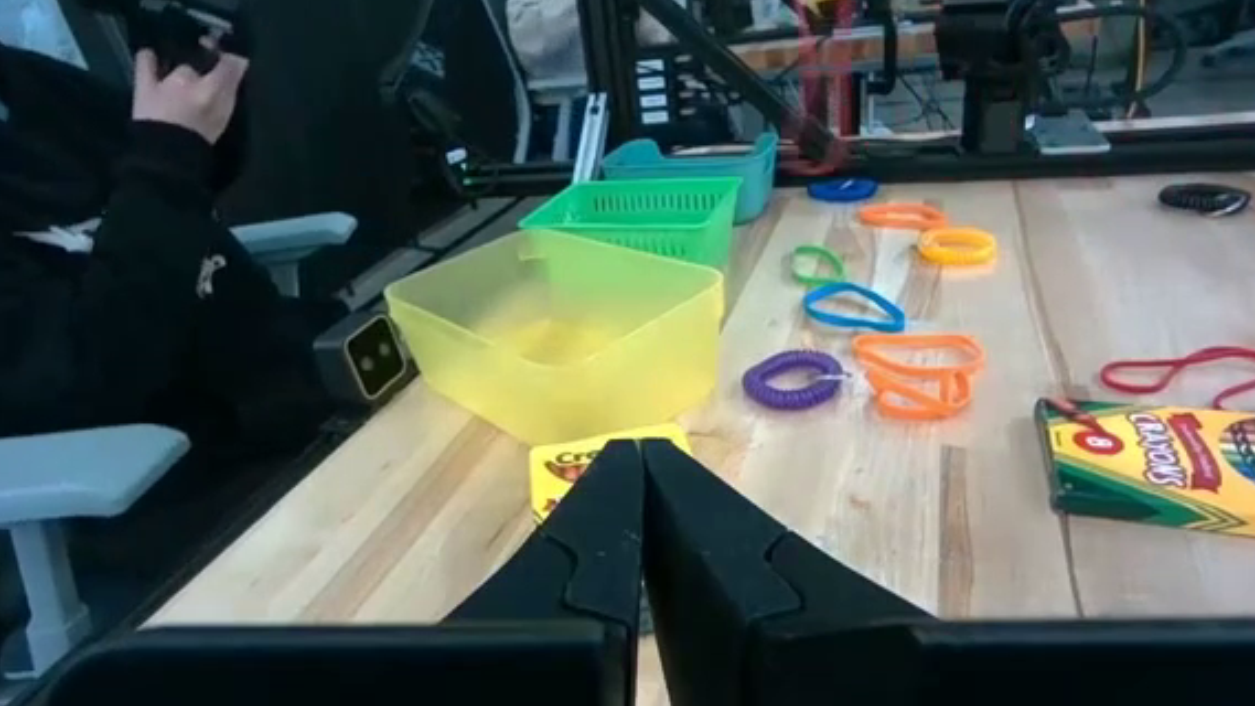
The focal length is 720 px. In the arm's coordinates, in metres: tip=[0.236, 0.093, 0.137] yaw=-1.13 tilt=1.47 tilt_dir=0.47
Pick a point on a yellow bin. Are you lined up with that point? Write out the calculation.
Yellow bin: at (559, 325)
Spot straight below the gripper: below the picture
Error right in the picture: about -0.057 m
Error up in the picture: about 0.375 m
Picture right, in the arm's axes = (cos(yaw), sin(yaw)) = (cos(-1.13), sin(-1.13)) = (0.427, -0.904)
Picture up, in the arm's axes = (-sin(yaw), cos(yaw)) = (0.904, 0.427)
Move = error right * picture right + error up * picture up = -0.057 * (0.427, -0.904) + 0.375 * (0.904, 0.427) = (0.315, 0.212) m
New position = tip + move = (0.236, 0.093) + (0.315, 0.212) = (0.551, 0.305) m
Length of the move = sqrt(0.315^2 + 0.212^2) = 0.380 m
Lined up (within 0.02 m)? 0.380 >= 0.02, so no
